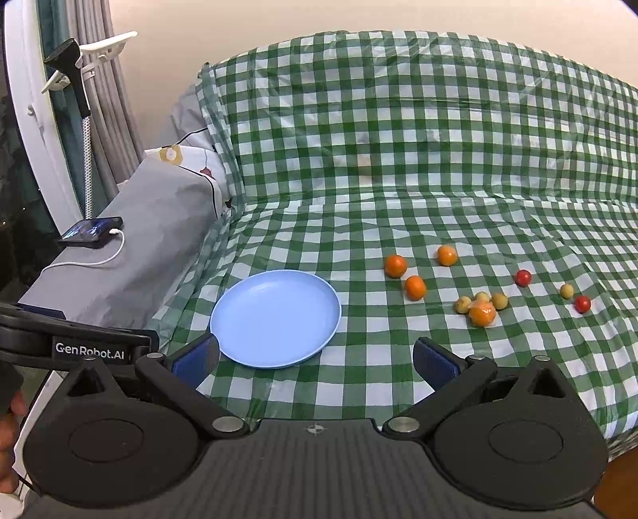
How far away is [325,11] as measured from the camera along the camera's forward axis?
2.078 feet

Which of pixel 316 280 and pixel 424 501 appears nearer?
pixel 424 501

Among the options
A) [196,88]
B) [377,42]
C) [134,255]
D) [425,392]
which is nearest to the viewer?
[425,392]

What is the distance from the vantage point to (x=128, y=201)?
50.1cm

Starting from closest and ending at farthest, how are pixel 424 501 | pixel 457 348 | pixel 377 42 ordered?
pixel 424 501, pixel 457 348, pixel 377 42

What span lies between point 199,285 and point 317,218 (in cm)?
30.3

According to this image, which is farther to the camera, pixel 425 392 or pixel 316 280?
pixel 316 280

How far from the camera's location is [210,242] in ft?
1.979

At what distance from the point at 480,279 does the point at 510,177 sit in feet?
1.300

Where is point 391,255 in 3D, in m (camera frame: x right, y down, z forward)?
(0.129, -0.019, 0.498)

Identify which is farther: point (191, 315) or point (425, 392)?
point (191, 315)

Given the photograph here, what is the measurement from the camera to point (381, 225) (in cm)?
61.9

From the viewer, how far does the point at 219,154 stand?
687 mm

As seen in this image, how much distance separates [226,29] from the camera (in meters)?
0.692

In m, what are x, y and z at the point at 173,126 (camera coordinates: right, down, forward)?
(-0.393, -0.385, 0.691)

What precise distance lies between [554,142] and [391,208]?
1.732 feet

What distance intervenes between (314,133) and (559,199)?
0.705 metres

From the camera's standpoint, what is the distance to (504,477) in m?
0.035

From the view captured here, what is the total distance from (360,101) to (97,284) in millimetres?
666

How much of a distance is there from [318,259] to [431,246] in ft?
0.717

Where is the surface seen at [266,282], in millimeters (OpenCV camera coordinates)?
(-83, 26, 502)

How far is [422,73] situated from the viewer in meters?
0.580

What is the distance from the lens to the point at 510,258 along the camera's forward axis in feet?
1.586
